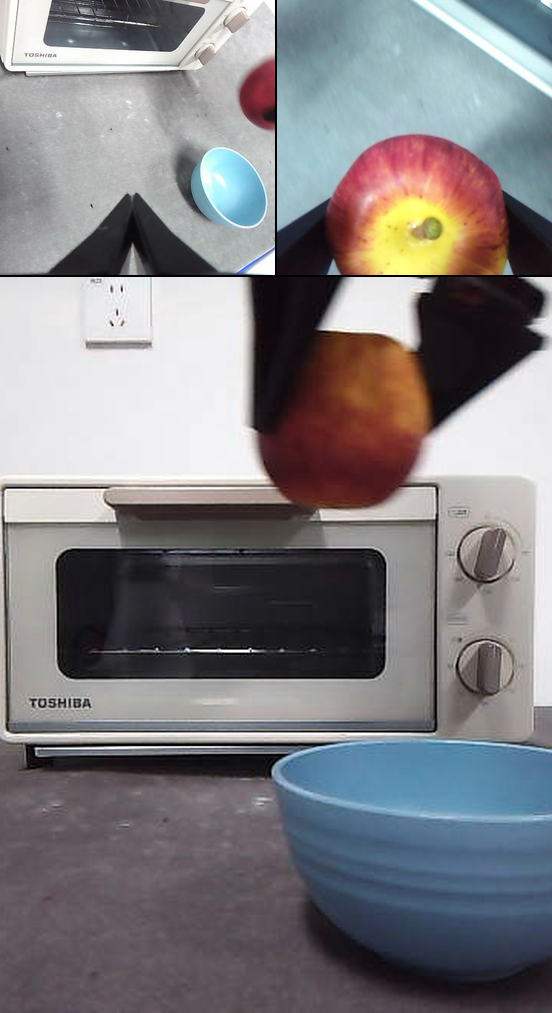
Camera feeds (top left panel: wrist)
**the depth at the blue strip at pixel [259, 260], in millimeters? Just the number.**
405

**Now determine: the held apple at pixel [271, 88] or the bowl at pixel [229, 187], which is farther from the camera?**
bowl

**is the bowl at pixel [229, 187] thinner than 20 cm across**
yes

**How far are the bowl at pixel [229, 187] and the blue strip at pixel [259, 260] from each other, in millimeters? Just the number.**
117

